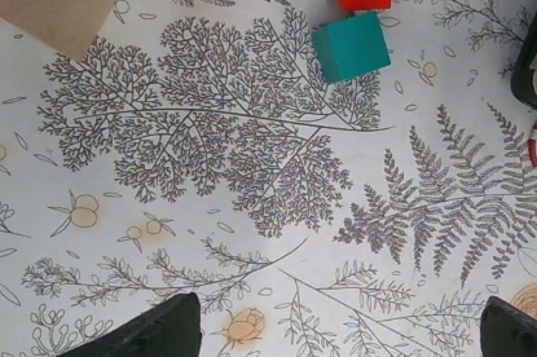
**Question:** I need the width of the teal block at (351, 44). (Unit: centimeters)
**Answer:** 3.1 cm

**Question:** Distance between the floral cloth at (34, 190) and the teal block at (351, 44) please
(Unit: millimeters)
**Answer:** 153 mm

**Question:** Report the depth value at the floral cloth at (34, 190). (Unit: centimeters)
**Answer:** 24.1 cm

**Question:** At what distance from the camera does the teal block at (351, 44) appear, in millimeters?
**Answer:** 246 mm

